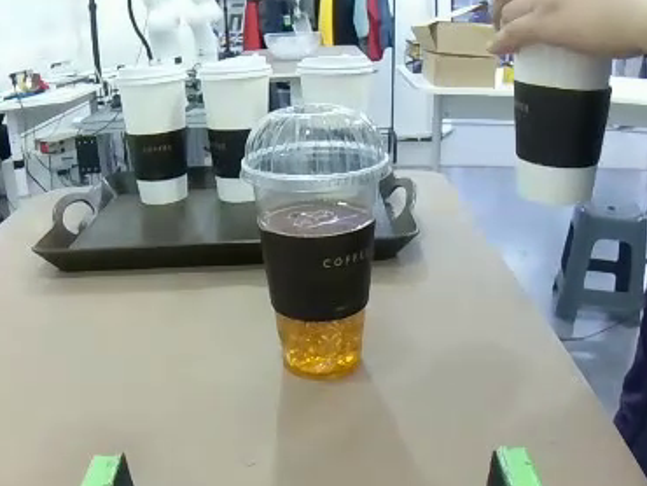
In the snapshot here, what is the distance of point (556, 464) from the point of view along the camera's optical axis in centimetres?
33.1

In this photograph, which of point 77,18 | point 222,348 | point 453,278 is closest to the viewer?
point 222,348

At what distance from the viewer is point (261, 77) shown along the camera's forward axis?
2.335 ft

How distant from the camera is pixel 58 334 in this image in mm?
487

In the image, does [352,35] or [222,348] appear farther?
[352,35]

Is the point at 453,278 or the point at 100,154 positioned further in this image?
the point at 100,154

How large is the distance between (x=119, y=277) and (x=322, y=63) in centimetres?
33.5

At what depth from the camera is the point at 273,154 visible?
1.201 ft

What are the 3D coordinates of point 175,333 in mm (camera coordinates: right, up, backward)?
(-116, -70, -485)

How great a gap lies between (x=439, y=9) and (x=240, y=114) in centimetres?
446.6

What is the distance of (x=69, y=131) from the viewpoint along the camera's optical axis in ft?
8.519

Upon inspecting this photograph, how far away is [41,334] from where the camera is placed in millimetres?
488

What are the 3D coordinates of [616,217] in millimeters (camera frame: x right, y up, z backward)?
(1063, 104, -2139)

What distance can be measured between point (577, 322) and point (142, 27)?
6.575 ft

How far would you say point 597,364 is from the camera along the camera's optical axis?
194.7cm

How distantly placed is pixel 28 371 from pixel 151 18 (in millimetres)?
2104

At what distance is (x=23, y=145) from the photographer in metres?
2.394

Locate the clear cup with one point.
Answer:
(315,266)
